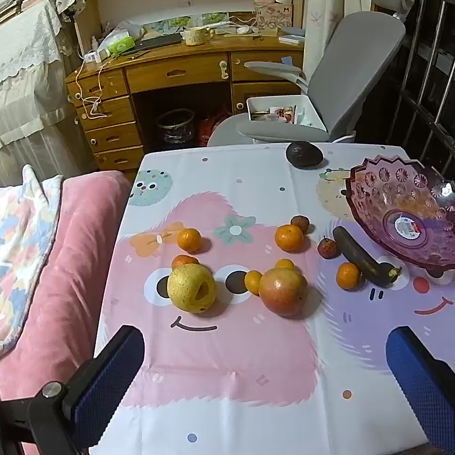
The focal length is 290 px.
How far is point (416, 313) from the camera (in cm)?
40.8
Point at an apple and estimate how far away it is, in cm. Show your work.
Pixel: (282, 289)
Endpoints: (260, 283), (305, 298)
Span in the image = sqrt((305 - 260)^2 + (298 - 283)^2) = 47 px
Real span ≈ 6.5 cm
Distance from the camera = focal length * real span / span in the image = 290 * 6.5 / 47 = 40.1 cm
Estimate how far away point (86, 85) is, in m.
1.04
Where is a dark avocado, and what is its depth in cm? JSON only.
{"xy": [304, 154], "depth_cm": 57.8}
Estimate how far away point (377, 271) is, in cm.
41.3
